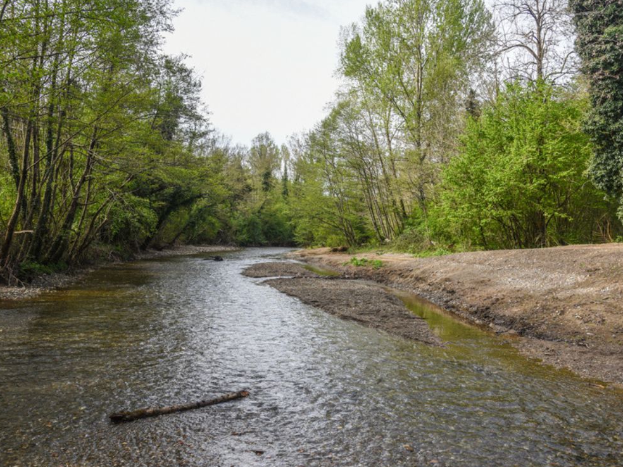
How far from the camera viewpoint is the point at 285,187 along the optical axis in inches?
2515

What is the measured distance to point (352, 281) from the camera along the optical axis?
1811 cm

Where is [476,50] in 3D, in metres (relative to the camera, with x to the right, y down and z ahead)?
(8.95, -9.96, 21.34)

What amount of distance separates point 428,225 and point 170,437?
72.8 ft

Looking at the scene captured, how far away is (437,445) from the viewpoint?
166 inches

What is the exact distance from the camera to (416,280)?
1646 centimetres

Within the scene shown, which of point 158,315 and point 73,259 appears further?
point 73,259

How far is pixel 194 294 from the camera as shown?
13702mm

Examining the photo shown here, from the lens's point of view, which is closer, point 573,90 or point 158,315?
point 158,315

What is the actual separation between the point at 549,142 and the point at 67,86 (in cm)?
1798

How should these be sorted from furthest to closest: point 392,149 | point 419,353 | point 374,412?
point 392,149, point 419,353, point 374,412

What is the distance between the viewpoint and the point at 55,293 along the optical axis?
12.8 m

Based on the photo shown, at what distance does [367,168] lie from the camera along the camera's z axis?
33.5 meters

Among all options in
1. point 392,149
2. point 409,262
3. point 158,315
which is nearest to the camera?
point 158,315

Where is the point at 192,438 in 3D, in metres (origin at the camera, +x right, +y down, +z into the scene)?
(-1.28, 2.21, 4.24)

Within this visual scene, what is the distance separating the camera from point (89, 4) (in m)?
11.9

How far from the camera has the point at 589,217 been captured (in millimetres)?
19855

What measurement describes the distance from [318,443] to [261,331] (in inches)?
188

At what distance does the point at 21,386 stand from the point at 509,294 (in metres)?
10.9

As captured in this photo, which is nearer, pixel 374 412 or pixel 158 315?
pixel 374 412

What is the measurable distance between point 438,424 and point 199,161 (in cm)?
2657

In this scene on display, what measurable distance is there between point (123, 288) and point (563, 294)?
14.0 metres

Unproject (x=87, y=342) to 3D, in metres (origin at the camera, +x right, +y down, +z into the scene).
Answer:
(-4.27, 2.08, 7.43)
